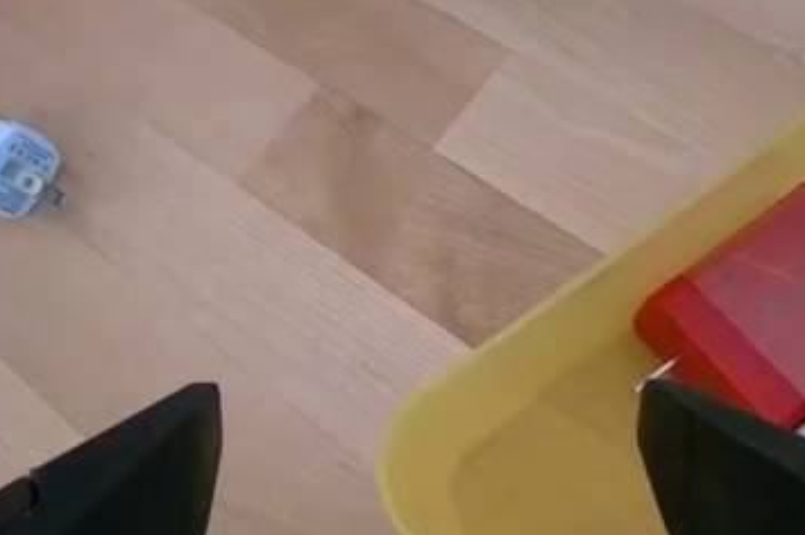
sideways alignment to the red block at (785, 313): 9.2 cm to the right
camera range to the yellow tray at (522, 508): 20.2 cm
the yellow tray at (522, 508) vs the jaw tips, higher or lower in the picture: lower
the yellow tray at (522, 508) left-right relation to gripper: right
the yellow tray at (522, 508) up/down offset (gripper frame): 7.1 cm down
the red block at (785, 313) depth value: 18.2 cm
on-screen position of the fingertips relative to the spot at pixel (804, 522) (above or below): above
